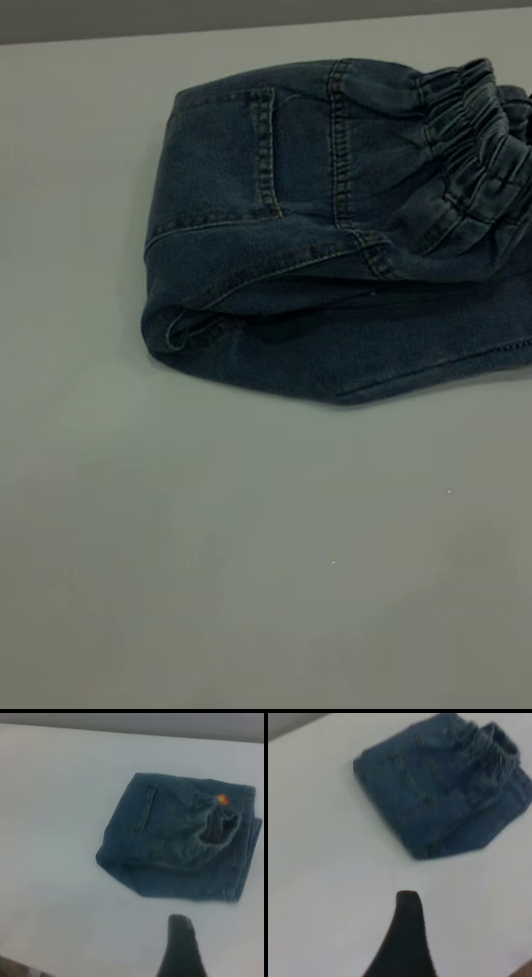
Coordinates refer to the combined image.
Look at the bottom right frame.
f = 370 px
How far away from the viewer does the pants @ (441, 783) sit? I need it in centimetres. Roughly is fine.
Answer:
62 centimetres
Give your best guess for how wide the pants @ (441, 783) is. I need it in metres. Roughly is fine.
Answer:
0.25 metres
